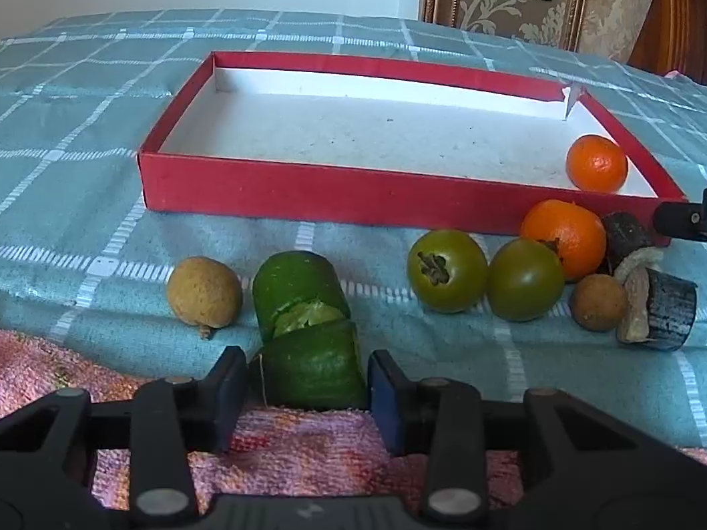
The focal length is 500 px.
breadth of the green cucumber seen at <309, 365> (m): 0.03
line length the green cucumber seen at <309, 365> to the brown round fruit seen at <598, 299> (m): 0.13
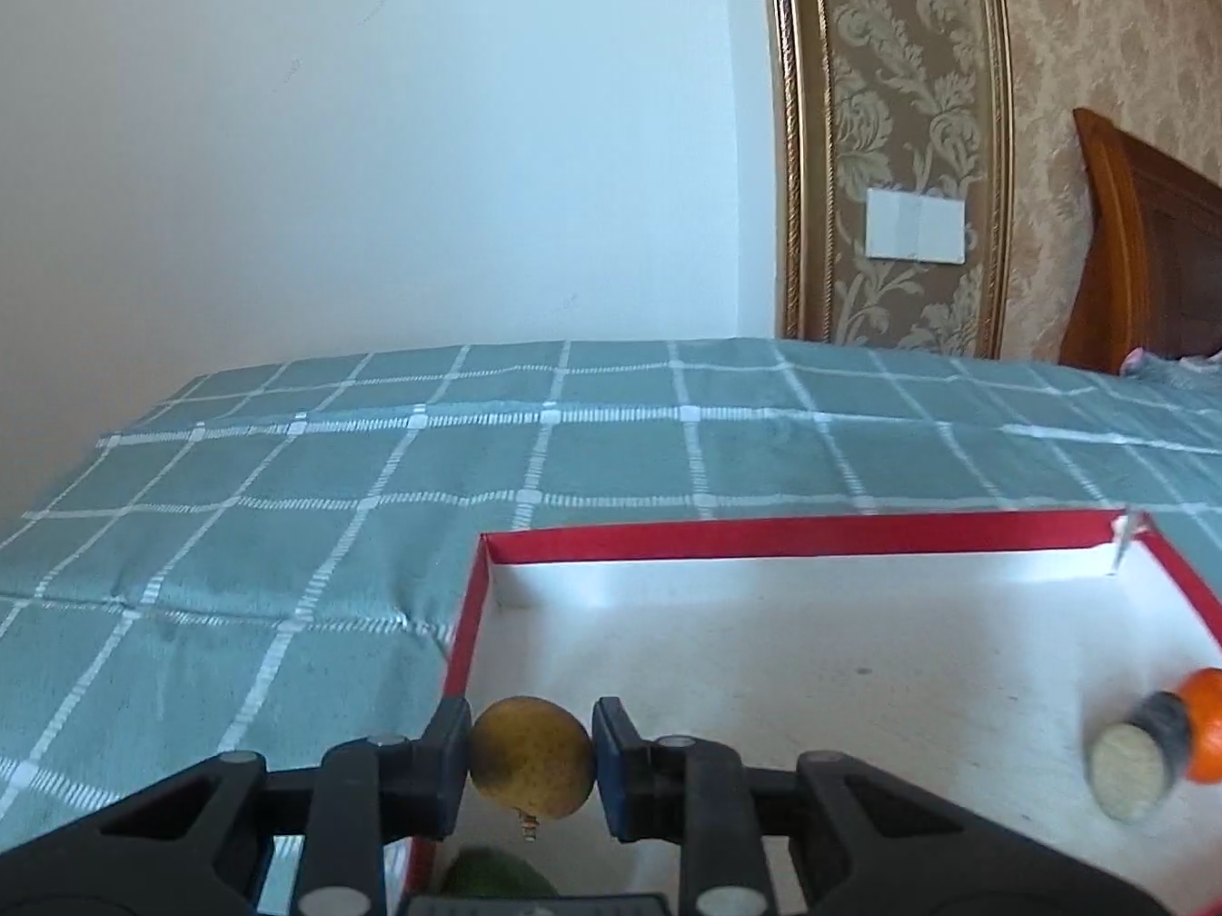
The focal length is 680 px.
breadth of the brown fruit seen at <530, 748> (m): 0.03
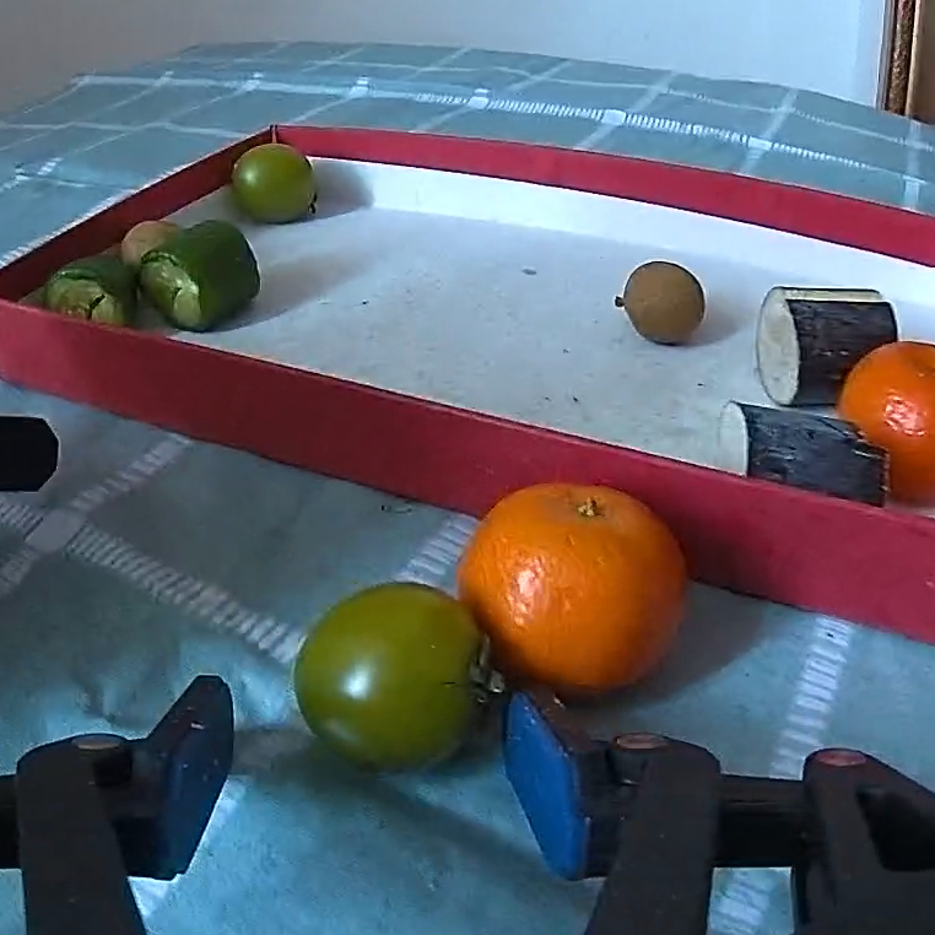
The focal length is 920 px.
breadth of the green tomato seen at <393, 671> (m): 0.03
